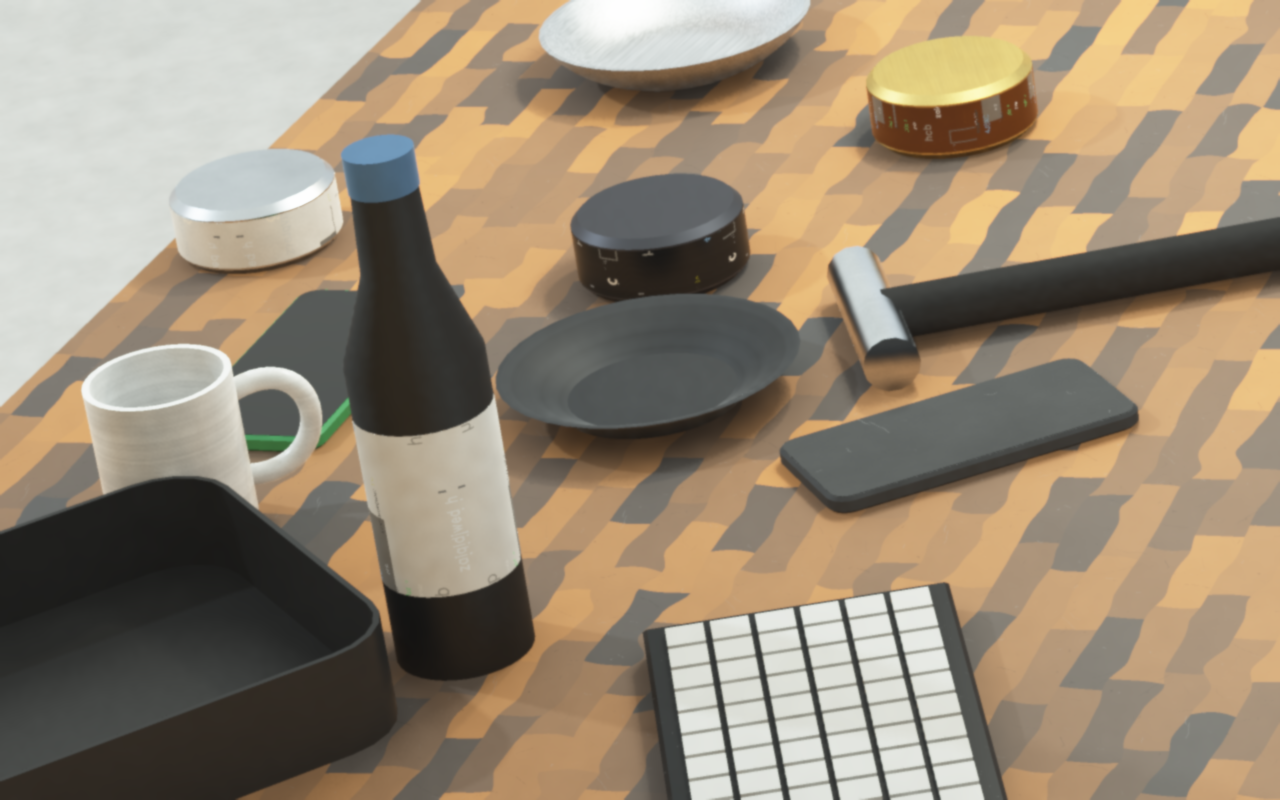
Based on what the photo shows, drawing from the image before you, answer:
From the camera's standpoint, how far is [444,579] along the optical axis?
2.176 m

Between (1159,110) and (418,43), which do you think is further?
(418,43)

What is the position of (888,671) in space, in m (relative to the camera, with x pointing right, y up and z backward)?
(0.101, -0.110, -2.113)

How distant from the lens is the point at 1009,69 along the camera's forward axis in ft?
8.630

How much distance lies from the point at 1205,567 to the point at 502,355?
1.426ft

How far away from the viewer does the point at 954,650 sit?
2.127m

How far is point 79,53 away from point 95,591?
3.185m

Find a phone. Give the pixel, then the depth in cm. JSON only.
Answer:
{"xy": [957, 435], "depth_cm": 232.1}

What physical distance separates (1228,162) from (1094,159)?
69 mm

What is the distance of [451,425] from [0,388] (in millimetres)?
2594

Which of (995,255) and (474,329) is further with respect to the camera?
(995,255)

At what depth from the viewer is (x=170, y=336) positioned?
8.419 feet

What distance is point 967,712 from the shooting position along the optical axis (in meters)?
2.079

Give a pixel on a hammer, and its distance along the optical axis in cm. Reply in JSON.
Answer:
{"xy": [1029, 289], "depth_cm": 242.7}

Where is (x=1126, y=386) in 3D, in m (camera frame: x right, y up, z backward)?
(0.220, 0.006, -2.360)

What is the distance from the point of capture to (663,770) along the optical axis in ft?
6.809

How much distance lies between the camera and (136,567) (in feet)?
7.609

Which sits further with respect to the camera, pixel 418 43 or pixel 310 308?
pixel 418 43

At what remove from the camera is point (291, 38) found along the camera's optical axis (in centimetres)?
539.7
